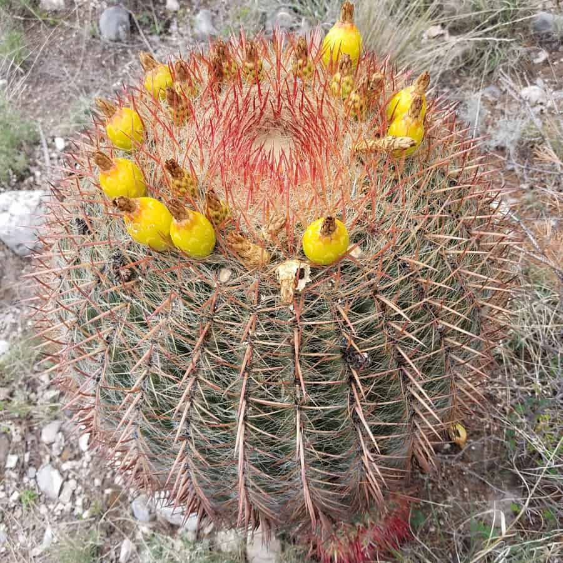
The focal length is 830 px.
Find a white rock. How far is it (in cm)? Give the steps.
Location: (49, 481)
Endpoints: (44, 465), (55, 500)
Size in pixels = √((55 − 44)² + (500 − 465)²) = 37 px
True size ≈ 4.2 cm
Depth = focal length × true size / size in pixels = 830 × 4.2 / 37 = 94.2 cm
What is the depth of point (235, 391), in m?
0.581
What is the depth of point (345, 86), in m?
0.640
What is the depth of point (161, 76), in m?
0.676
